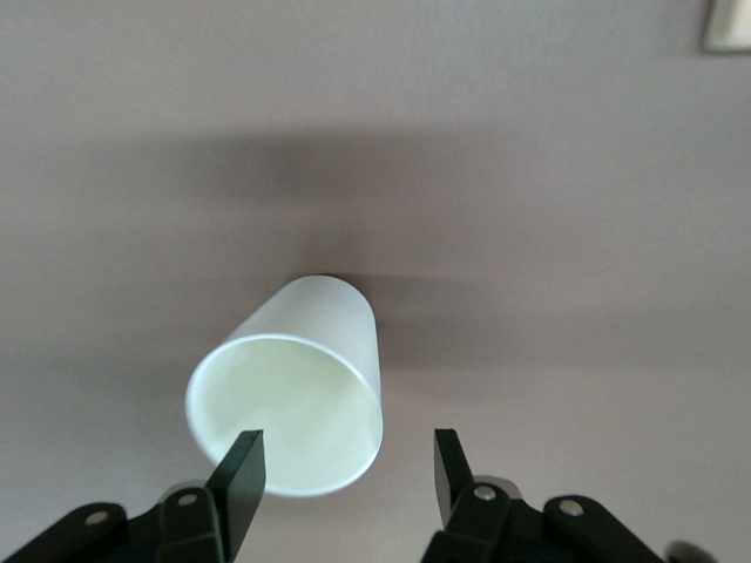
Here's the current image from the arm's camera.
the cup at (317, 364) horizontal side vs hand = left
the cup at (317, 364) approach depth from the gripper tips (centimetres) = 7.7
wrist image vertical delta from the gripper's centerline to the cup at (317, 364) (centimetres; count up as positive) = 0.8
